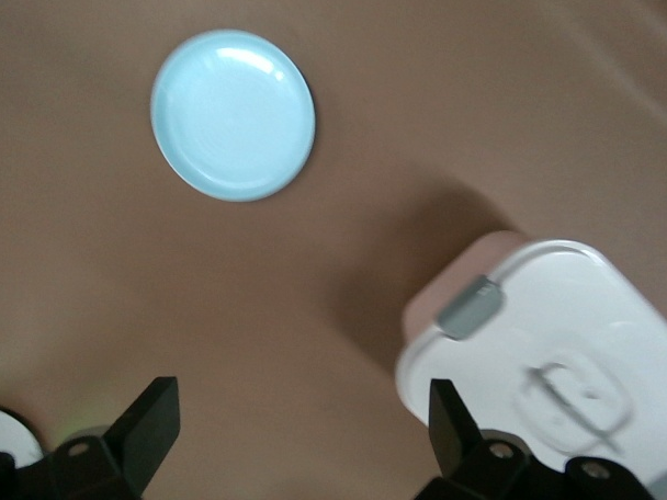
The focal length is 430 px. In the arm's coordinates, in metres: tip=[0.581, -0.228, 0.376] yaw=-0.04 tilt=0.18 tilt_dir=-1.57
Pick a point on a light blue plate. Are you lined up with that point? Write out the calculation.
Light blue plate: at (233, 110)
Going straight down, the gripper lands at: (319, 211)
Offset right in the picture: about -0.098 m
Offset up in the picture: about 0.124 m
Picture right, in the arm's axes = (cos(yaw), sin(yaw)) = (cos(-0.04), sin(-0.04)) = (0.999, -0.040)
Picture up, in the arm's axes = (-sin(yaw), cos(yaw)) = (0.040, 0.999)
Move = offset right * picture right + offset up * picture up = -0.098 * (0.999, -0.040) + 0.124 * (0.040, 0.999) = (-0.093, 0.128) m
New position = tip + move = (0.581, -0.228) + (-0.093, 0.128) = (0.488, -0.100) m
Length of the move = sqrt((-0.093)^2 + 0.128^2) = 0.158 m
Lined up (within 0.02 m)? 0.158 >= 0.02, so no
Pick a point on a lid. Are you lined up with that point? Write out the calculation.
Lid: at (557, 356)
Going straight down, the gripper lands at: (319, 211)
Offset right in the picture: about 0.232 m
Offset up in the picture: about -0.118 m
Picture right, in the arm's axes = (cos(yaw), sin(yaw)) = (cos(-0.04), sin(-0.04)) = (0.999, -0.040)
Picture up, in the arm's axes = (-sin(yaw), cos(yaw)) = (0.040, 0.999)
Move = offset right * picture right + offset up * picture up = 0.232 * (0.999, -0.040) + (-0.118) * (0.040, 0.999) = (0.227, -0.127) m
New position = tip + move = (0.581, -0.228) + (0.227, -0.127) = (0.808, -0.355) m
Length of the move = sqrt(0.227^2 + (-0.127)^2) = 0.260 m
Lined up (within 0.02 m)? 0.260 >= 0.02, so no
